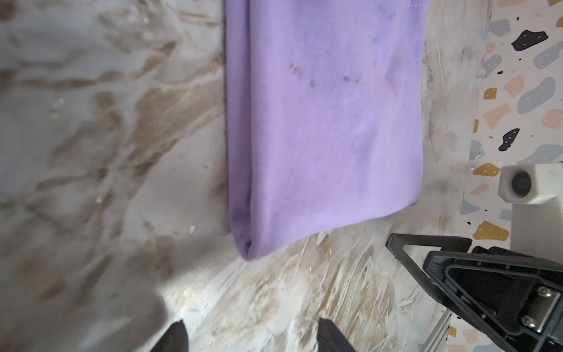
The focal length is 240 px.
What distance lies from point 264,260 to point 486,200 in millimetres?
618

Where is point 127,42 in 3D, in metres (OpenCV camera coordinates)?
(-0.050, -0.040, 0.077)

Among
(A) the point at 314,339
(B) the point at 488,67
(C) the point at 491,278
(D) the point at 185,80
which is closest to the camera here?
(D) the point at 185,80

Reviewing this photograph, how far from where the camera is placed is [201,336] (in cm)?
10.3

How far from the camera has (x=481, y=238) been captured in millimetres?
571

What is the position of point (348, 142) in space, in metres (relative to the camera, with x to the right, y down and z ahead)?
(0.035, -0.016, 0.139)

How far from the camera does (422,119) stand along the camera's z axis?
0.298 meters

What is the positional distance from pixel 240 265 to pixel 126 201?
0.061 meters

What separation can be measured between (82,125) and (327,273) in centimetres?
16.6

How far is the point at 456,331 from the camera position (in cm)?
58.2

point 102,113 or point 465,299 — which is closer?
point 102,113

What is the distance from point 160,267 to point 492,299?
23.5cm

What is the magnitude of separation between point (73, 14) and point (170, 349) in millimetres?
98

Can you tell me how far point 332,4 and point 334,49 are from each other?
1.7cm

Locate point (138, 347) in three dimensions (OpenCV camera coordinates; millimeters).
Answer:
(-55, 61, 83)

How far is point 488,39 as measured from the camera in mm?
563

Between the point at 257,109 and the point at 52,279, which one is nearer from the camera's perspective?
the point at 52,279

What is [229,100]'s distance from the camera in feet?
0.338

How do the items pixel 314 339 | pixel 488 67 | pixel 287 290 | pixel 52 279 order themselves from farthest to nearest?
pixel 488 67
pixel 314 339
pixel 287 290
pixel 52 279

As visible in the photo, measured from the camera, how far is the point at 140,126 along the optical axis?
80 millimetres

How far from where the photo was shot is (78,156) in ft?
0.223

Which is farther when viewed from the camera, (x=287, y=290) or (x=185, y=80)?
(x=287, y=290)

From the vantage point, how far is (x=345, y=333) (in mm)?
209
